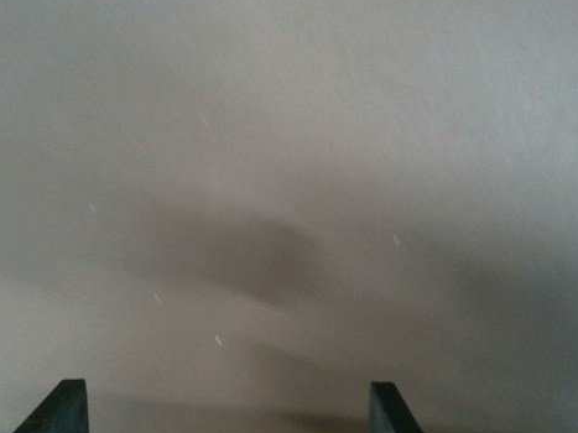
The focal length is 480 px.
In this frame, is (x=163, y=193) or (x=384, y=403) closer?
(x=384, y=403)

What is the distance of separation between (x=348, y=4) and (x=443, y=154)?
70 millimetres

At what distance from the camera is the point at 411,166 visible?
0.664 feet

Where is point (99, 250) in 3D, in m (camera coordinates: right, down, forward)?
(-0.087, 0.016, 0.215)

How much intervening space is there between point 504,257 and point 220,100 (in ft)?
0.458

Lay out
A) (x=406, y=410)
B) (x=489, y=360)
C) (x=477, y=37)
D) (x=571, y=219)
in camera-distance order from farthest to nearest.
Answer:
1. (x=489, y=360)
2. (x=571, y=219)
3. (x=477, y=37)
4. (x=406, y=410)

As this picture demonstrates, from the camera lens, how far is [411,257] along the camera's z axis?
215mm

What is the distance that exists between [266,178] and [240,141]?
0.063 feet

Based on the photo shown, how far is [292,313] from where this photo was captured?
0.224 m

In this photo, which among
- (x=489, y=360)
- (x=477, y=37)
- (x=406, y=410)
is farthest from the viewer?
(x=489, y=360)

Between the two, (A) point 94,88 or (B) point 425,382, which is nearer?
(A) point 94,88

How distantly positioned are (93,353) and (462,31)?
0.219 metres

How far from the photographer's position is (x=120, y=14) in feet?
0.606

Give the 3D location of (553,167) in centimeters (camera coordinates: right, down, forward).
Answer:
(10.8, -2.0, 20.2)

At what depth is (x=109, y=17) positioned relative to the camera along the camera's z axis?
18.5 cm

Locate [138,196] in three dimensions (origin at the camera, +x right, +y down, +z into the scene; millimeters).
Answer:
(-66, -9, 207)

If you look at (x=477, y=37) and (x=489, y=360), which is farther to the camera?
(x=489, y=360)

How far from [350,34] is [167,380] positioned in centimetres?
18.2

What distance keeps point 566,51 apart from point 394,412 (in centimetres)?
15.1

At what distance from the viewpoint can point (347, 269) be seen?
217 mm

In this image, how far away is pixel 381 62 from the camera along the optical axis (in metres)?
0.190

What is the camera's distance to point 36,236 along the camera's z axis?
21.4 cm

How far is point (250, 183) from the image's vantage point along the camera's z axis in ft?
0.674
